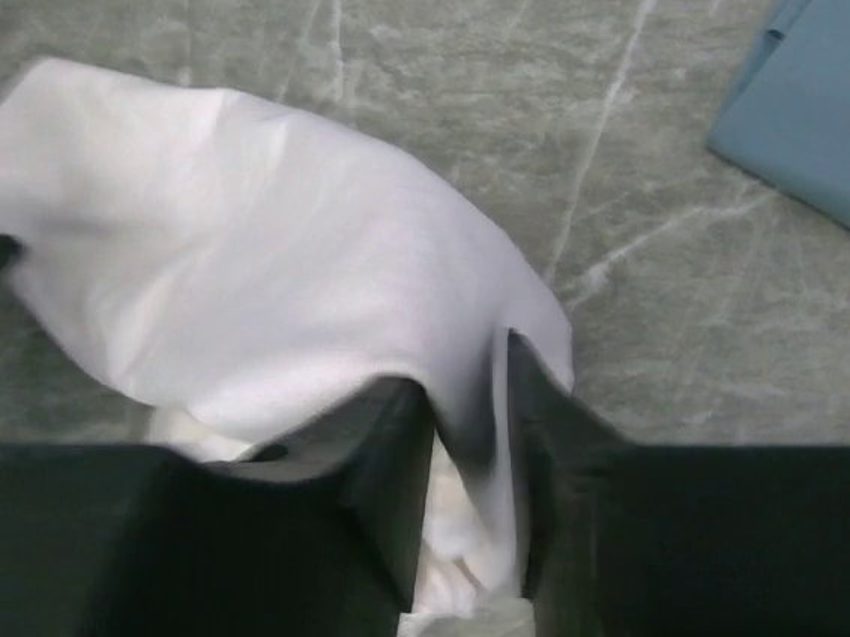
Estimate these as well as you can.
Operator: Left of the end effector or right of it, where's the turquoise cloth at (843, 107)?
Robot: right
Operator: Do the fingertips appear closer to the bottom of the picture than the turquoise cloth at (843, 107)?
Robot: yes
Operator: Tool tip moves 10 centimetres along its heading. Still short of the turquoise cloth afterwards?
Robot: yes
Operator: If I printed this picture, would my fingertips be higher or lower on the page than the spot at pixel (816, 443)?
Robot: higher
